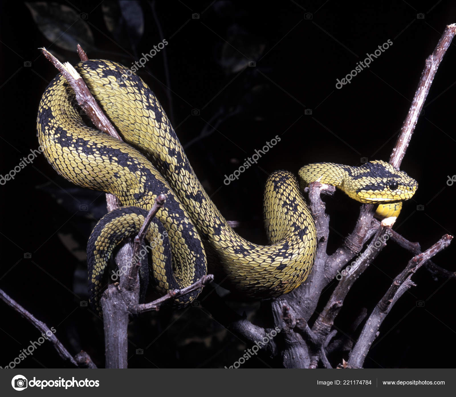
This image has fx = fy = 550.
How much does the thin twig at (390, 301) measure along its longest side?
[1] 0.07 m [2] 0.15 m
[1] 0.07 m
